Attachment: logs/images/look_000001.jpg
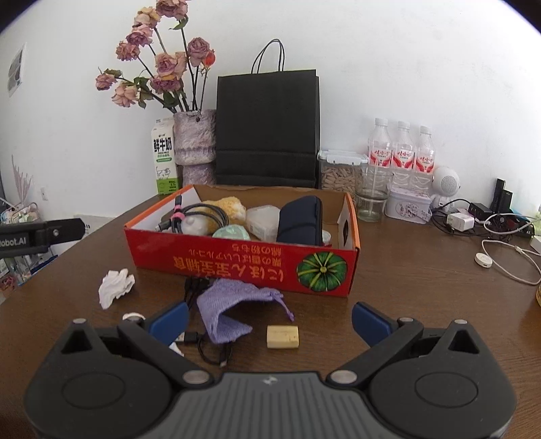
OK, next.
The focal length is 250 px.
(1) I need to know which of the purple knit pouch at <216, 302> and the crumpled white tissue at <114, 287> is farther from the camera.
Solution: crumpled white tissue
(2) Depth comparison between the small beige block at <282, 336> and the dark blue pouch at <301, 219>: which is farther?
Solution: dark blue pouch
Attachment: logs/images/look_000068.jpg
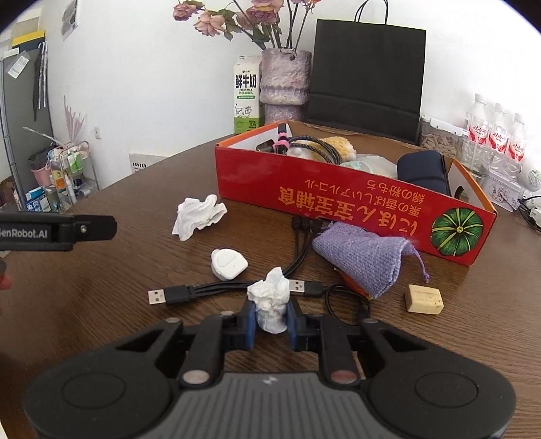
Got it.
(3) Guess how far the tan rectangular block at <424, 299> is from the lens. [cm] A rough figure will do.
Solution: 17
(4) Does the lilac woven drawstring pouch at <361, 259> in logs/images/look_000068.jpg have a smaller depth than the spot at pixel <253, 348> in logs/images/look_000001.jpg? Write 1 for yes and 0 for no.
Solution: 1
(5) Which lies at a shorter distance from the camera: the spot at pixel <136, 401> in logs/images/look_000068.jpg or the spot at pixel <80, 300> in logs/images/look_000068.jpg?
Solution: spot at pixel <136, 401> in logs/images/look_000068.jpg
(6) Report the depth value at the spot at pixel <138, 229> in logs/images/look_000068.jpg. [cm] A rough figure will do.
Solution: 26
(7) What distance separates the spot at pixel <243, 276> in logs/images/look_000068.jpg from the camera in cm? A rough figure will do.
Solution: 21
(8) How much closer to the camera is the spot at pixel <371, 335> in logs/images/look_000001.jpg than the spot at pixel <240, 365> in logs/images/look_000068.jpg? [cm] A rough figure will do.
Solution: 4
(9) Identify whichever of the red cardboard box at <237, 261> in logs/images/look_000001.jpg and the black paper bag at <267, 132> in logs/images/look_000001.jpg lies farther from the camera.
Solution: black paper bag
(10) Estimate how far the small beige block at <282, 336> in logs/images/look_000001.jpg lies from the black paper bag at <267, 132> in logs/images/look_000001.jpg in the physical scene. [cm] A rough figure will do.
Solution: 47
